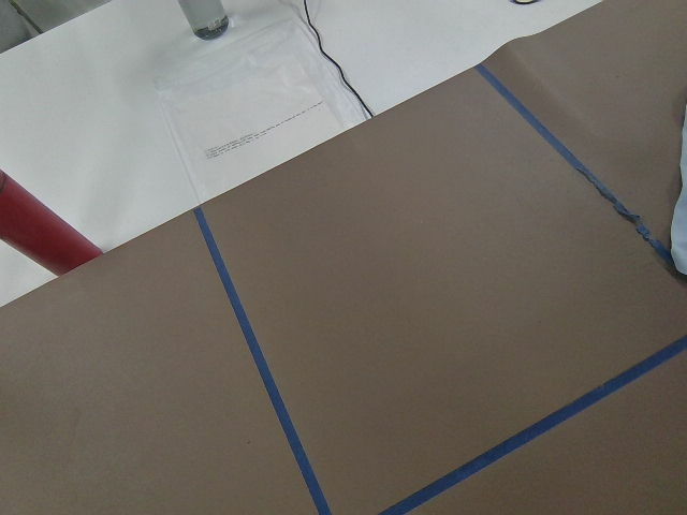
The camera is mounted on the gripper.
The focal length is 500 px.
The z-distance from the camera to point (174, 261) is fifty-eight centimetres.
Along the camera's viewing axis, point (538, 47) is sixty-four centimetres out.
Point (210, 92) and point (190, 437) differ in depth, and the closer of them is point (190, 437).
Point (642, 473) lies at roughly forty-one centimetres from the camera.
